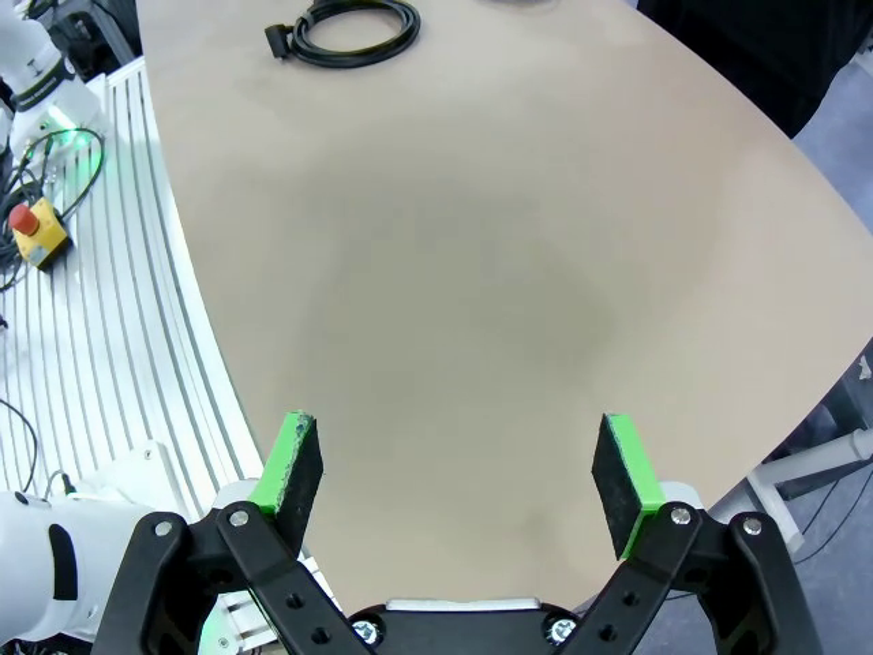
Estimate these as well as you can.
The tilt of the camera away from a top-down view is 23°.
